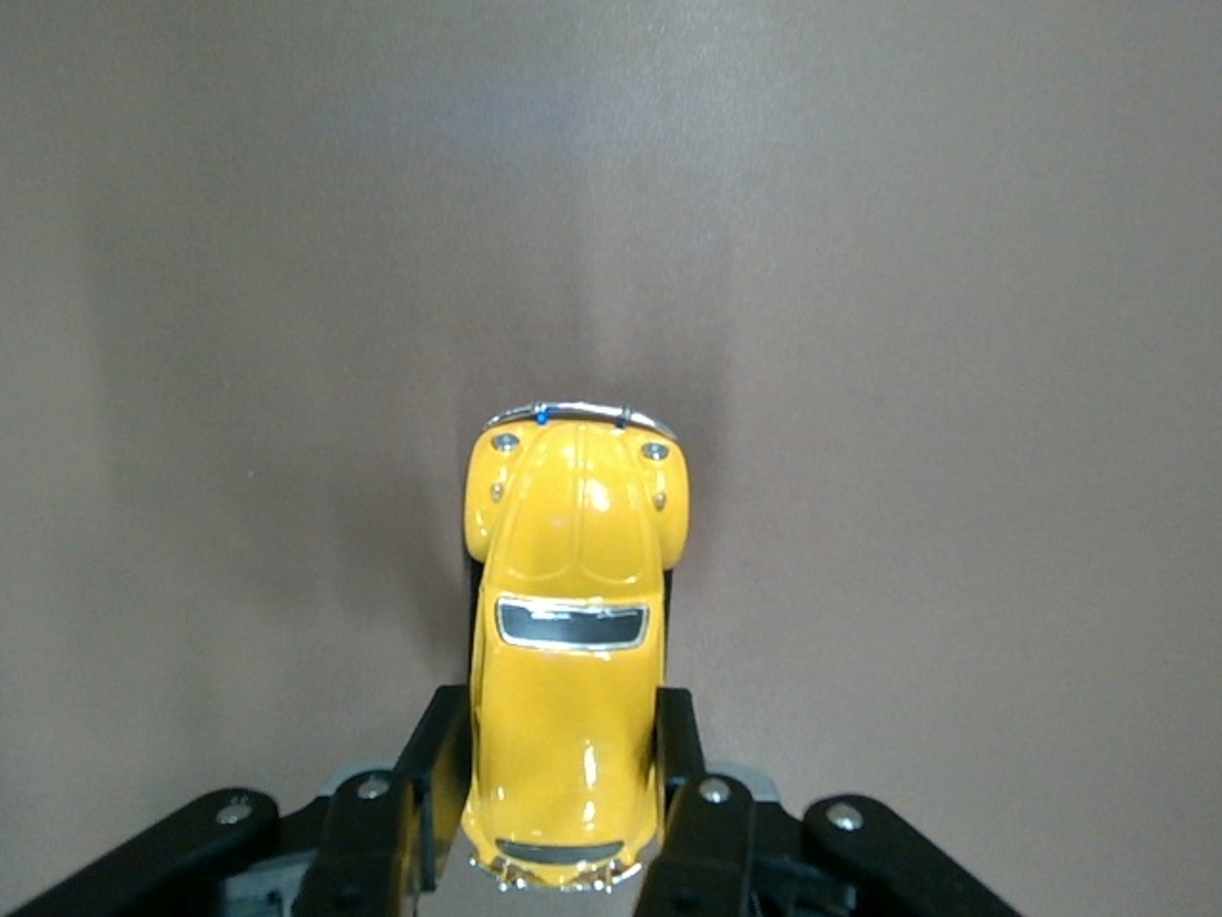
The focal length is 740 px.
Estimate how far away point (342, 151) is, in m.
0.16
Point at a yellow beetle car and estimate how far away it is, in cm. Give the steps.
Pixel: (575, 514)
Endpoints: (472, 645), (665, 645)
Size in pixels = 665 - 472 = 193 px
Real size ≈ 3.9 cm
Distance from the camera = focal length * real size / size in pixels = 740 * 3.9 / 193 = 15.0 cm
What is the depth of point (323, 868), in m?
0.09
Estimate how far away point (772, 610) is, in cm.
17.8
